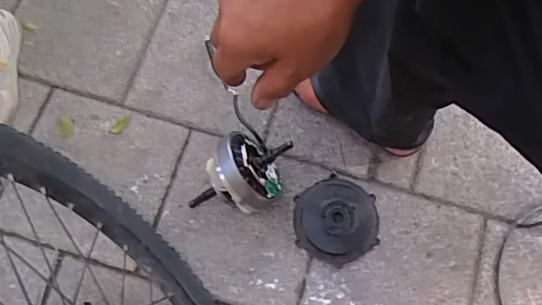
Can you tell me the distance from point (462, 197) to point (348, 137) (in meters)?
0.21

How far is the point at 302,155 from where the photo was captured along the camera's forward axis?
0.81 meters

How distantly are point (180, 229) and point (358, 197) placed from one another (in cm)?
28.2

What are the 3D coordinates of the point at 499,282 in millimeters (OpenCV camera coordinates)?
(352, 200, 762)

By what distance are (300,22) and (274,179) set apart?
45.8 centimetres

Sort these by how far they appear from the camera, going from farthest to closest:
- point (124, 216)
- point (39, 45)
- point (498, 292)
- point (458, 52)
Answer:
point (39, 45)
point (498, 292)
point (124, 216)
point (458, 52)

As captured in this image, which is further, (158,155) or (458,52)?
(158,155)

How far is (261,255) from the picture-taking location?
767mm

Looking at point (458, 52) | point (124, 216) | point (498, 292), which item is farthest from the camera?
point (498, 292)

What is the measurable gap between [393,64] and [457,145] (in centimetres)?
34.8

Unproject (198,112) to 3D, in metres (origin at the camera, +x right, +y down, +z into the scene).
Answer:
(-0.119, -0.066, 0.817)

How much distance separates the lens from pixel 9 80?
0.79m

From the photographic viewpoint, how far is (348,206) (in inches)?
30.20

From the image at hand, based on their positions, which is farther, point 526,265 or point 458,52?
point 526,265

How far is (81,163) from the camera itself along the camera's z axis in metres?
0.80

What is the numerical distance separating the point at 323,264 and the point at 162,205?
0.27 m

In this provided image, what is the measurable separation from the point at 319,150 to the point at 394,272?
0.22m

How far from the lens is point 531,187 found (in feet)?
2.64

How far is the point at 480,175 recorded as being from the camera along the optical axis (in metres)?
0.81

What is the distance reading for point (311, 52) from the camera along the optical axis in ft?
1.10

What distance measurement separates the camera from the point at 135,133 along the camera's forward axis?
2.638 ft

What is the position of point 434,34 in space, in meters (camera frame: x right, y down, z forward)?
(0.158, -0.115, 0.482)

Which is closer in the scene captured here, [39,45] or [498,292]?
[498,292]
